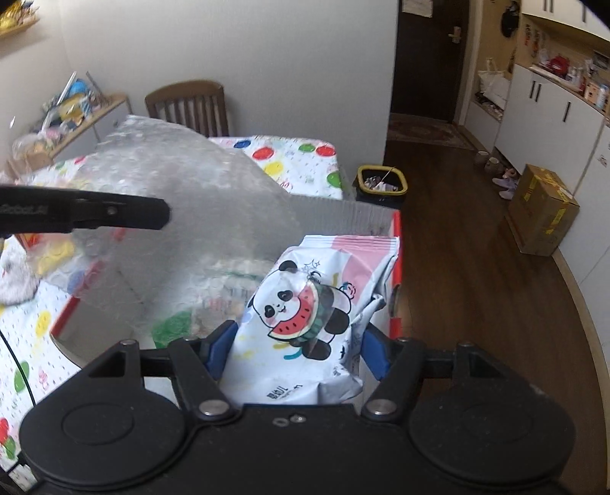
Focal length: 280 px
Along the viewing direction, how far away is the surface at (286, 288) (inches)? Around 6 inches.
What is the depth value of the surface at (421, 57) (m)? The depth is 2.07 metres.
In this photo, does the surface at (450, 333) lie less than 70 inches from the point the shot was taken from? yes
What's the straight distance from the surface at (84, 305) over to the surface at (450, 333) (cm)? It comes to 122 centimetres.
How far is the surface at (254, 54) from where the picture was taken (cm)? About 98 centimetres from the camera.
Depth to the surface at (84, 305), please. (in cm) It's 21 centimetres away.
